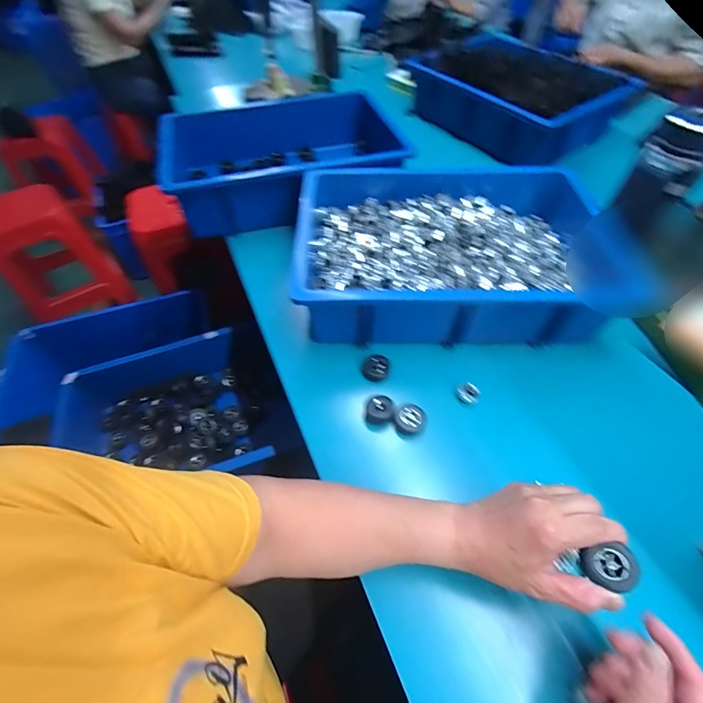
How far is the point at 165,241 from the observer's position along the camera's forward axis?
1327 millimetres

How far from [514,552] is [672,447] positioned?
353 mm

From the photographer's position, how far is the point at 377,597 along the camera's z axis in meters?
0.359

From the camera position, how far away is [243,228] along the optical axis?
0.701 meters

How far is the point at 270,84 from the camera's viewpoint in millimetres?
1097

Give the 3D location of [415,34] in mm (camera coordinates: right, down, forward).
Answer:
(260, -1284, 1446)

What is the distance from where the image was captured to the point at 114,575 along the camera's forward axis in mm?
191

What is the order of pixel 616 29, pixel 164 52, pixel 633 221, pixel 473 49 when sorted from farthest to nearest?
pixel 164 52 > pixel 616 29 > pixel 473 49 > pixel 633 221

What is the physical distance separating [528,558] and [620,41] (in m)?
1.925

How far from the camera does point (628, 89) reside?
0.824 metres

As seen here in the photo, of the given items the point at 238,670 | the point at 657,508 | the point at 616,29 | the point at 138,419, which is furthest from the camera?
the point at 616,29

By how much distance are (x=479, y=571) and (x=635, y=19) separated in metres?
1.960

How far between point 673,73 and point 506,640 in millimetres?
1856

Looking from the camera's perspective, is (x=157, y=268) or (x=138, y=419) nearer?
(x=138, y=419)

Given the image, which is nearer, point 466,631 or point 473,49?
point 466,631

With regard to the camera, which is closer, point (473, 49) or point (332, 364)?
point (332, 364)

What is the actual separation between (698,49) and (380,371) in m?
1.699

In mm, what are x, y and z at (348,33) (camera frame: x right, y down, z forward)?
(-13, -1319, 1482)

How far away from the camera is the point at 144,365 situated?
2.442ft

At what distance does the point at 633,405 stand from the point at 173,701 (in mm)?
584

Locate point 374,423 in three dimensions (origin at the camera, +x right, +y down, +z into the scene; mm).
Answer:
(30, 91, 456)

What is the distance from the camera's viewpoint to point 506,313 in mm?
450

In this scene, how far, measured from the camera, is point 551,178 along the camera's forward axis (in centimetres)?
63.3
